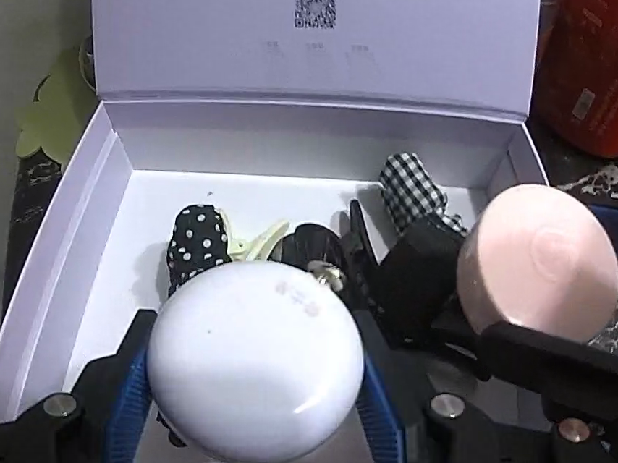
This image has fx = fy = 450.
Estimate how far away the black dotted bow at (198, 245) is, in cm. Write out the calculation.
Actual span ≈ 2.6 cm
Edges: (166, 251), (228, 241)
Span in the image = √((228 - 166)² + (251 - 241)²) = 63 px
Depth = focal length · actual span / span in the image = 450 · 2.6 / 63 = 18.6 cm
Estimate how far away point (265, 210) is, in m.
0.24
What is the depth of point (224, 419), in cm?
8.1
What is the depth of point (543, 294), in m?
0.10
